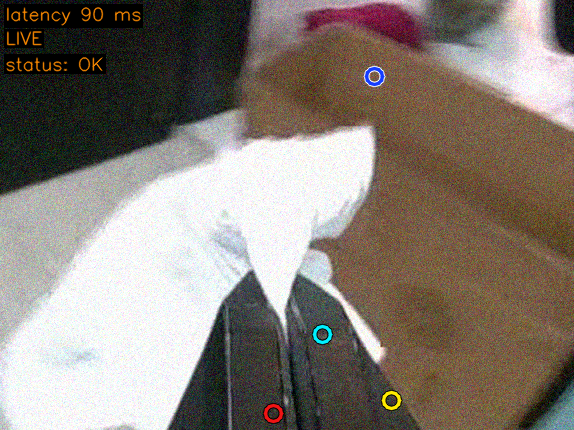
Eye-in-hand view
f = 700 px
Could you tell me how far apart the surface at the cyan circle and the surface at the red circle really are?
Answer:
1.3 centimeters
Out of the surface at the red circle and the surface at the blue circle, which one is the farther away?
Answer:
The surface at the blue circle
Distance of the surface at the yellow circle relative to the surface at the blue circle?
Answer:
79.5 centimeters
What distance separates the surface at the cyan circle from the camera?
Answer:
8.4 centimeters
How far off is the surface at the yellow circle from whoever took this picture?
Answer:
8.1 centimeters
